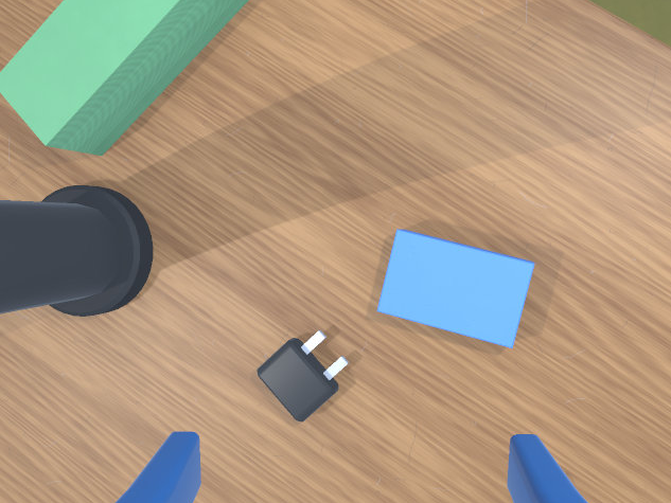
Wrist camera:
Query: Find the distance between the block at 456,287 and the camera. Use cm. Round it. Digits only.
Result: 40
Query: Find the distance between the plug at 300,376 and the camera. Use cm. Round it. Digits only.
Result: 43
Query: Find the distance between the surface at 144,202 and the camera. Use cm. Round it. Digits only.
Result: 48
Query: Find the distance between the surface at 606,483 and the camera. Use cm. Round it. Digits only.
Result: 41
Query: Find the distance between the surface at 572,234 and the camera. Use cm. Round it. Digits only.
Result: 41
